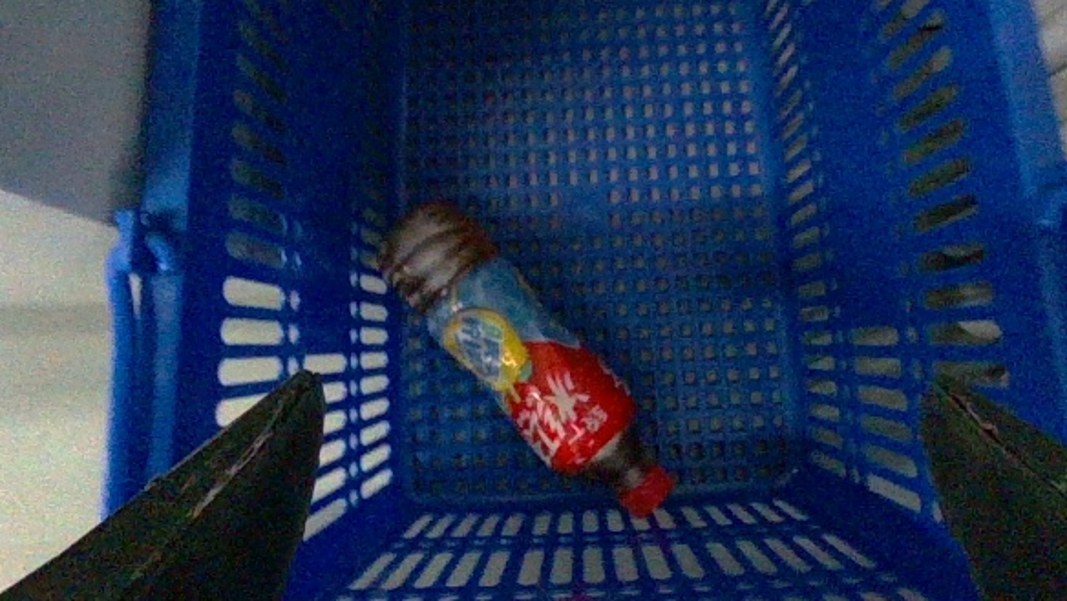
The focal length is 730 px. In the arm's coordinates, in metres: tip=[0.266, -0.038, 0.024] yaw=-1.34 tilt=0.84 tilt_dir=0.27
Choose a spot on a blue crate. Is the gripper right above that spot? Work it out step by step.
Blue crate: pixel (704, 41)
Spot straight below the gripper: (590, 454)
Error right in the image ≈ 0.080 m
Error up in the image ≈ 0.278 m
Image right, in the arm's axes = (cos(yaw), sin(yaw)) = (cos(-1.34), sin(-1.34)) = (0.229, -0.973)
Image up, in the arm's axes = (-sin(yaw), cos(yaw)) = (0.973, 0.229)
Move = error right × image right + error up × image up = 0.080 × (0.229, -0.973) + 0.278 × (0.973, 0.229) = (0.289, -0.014) m
Target = tip + move = (0.266, -0.038) + (0.289, -0.014) = (0.555, -0.052) m
Distance to move = √(0.289² + (-0.014)²) = 0.289 m
Lined up (within 0.02 m)? 0.289 ≥ 0.02, so no
